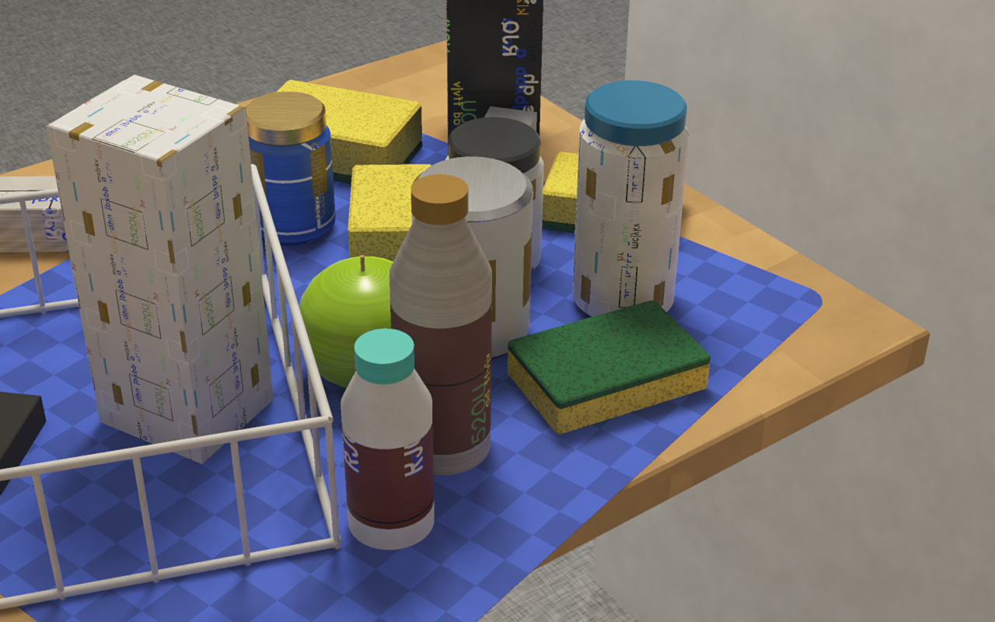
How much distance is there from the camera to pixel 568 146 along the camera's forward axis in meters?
1.19

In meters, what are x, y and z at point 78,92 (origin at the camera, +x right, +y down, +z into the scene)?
(-0.828, -0.431, 3.006)

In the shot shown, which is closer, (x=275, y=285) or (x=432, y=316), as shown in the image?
(x=432, y=316)

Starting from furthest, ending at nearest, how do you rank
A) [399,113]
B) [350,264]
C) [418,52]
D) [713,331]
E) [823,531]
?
[823,531], [418,52], [399,113], [713,331], [350,264]

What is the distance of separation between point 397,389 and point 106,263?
182 mm

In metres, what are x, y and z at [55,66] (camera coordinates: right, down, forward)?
(-0.901, -0.498, 3.102)

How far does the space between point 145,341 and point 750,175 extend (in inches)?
28.89

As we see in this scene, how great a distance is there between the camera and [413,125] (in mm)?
1153

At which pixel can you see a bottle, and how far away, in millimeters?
(388, 444), 775 millimeters

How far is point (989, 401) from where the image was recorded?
49.95 inches

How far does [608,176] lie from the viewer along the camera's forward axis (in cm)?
92.3

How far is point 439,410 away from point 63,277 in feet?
1.09

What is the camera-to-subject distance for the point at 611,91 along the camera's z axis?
0.94 meters

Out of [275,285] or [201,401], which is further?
[275,285]

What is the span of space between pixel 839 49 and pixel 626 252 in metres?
0.42

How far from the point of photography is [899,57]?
1222 millimetres

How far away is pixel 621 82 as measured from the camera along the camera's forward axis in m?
0.95

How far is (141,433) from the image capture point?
887 mm
